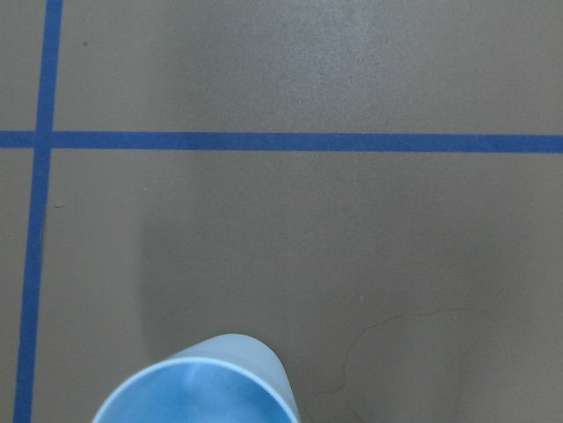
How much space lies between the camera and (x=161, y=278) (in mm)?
222

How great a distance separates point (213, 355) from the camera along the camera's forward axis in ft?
0.570

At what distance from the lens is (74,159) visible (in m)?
0.229

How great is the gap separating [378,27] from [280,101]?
0.228 feet

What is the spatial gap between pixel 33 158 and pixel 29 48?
65 millimetres

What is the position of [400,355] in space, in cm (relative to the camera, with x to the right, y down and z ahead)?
(6.3, 7.7, 21.4)

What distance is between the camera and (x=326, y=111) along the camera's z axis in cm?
22.5

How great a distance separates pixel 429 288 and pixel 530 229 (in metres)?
0.062

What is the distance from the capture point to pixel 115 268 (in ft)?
0.733

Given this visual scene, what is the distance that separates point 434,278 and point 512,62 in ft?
0.415

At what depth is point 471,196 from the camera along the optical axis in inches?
8.60

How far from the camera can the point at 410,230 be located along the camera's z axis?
219 millimetres

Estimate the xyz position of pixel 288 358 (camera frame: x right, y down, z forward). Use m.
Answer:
(0.004, 0.079, 0.216)

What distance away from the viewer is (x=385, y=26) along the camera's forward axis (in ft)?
0.746

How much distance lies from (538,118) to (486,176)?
4.3cm

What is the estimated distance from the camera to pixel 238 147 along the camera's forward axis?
0.740 ft

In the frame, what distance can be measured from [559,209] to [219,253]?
0.184m

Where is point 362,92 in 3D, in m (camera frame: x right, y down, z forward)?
(0.045, -0.065, 0.225)
